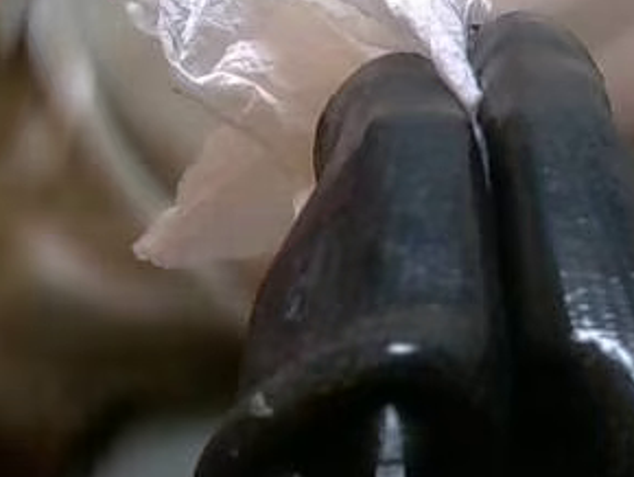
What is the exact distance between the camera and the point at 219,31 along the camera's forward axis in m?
0.113

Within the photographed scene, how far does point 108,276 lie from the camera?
0.223 metres

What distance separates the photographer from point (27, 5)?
19.3cm

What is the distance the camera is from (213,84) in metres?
0.116

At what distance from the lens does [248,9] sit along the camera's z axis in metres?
0.108

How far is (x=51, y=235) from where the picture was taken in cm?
21.7

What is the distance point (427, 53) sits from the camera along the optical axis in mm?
89

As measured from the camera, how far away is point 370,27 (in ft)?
0.314

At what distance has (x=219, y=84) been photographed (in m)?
0.115

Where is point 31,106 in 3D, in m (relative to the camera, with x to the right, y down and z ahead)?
(-0.062, -0.029, 0.200)
